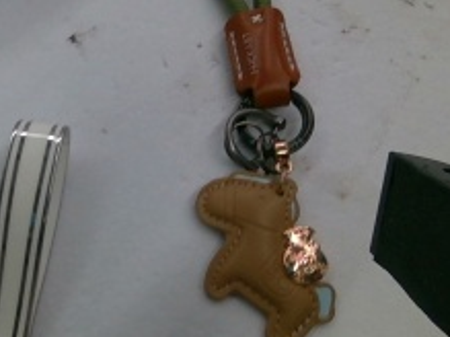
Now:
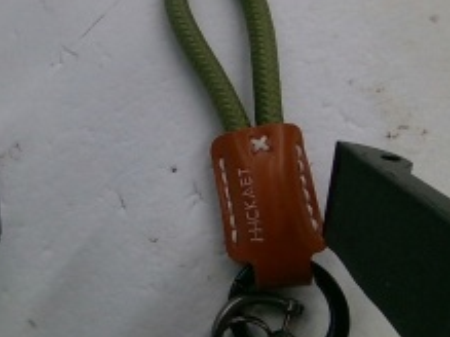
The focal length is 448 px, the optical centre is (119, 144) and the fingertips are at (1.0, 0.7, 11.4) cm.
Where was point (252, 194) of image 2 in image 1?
[251, 47]
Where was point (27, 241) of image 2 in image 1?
[100, 84]
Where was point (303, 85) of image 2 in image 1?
[286, 0]
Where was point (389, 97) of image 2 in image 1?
[344, 9]
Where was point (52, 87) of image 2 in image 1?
out of view
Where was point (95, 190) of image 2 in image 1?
[147, 55]
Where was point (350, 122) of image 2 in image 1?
[317, 23]
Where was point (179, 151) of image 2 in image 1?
[203, 35]
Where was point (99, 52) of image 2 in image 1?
out of view
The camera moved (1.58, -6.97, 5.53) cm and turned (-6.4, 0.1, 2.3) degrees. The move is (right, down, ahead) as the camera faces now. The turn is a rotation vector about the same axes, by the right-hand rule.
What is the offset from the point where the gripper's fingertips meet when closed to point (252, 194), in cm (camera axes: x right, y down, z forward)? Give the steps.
In image 1: (251, 47)
Lens distortion: small
Corrected for the turn = (251, 47) rotated by (6.4, -0.1, -2.3) degrees = (249, -12)
Disparity in y = -12 − 194 = -206 px
Pixels from centre = -12 − 144 = -156 px
Depth = (focal length × move down − pixels from centre × move ahead) ÷ disparity = (448 × (-6.97) − (-156) × 5.53) ÷ (-206) = (-3122.56 − (-862.68)) ÷ (-206) = -2259.88 ÷ (-206) = 11.0 cm
Right of the camera = (x − centre x) × depth ÷ focal length = (252 − 119) × 11.0 ÷ 448 = 3.3 cm
Down from the camera = (y − centre y) × depth ÷ focal length = (194 − 144) × 11.0 ÷ 448 = 1.2 cm
Offset = (right, down, depth) − fingertips = (3.3, 1.2, 11.0) − (1.0, 0.7, 11.4) = (2.3, 0.5, -0.4) cm
Is that point where the fingertips would close? maybe
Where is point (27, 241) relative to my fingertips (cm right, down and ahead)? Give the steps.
In image 1: (100, 84)
Lens distortion: small
Corrected for the turn = (100, 84) rotated by (6.4, -0.1, -2.3) degrees = (95, 33)
Disparity in y = 33 − 241 = -208 px
Pixels from centre = 33 − 144 = -111 px
Depth = (focal length × move down − pixels from centre × move ahead) ÷ disparity = (448 × (-6.97) − (-111) × 5.53) ÷ (-208) = (-3122.56 − (-613.83)) ÷ (-208) = -2508.73 ÷ (-208) = 12.1 cm
Right of the camera = (x − centre x) × depth ÷ focal length = (27 − 119) × 12.1 ÷ 448 = -2.5 cm
Down from the camera = (y − centre y) × depth ÷ focal length = (241 − 144) × 12.1 ÷ 448 = 2.6 cm
Offset = (right, down, depth) − fingertips = (-2.5, 2.6, 12.1) − (1.0, 0.7, 11.4) = (-3.5, 1.9, 0.7) cm
Is that point where the fingertips would close? no
